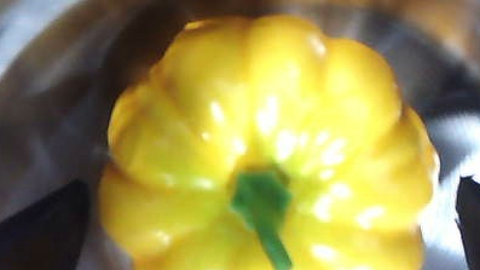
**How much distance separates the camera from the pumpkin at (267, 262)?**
about 11.5 cm

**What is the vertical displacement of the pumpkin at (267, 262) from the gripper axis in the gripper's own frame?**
0.8 cm down

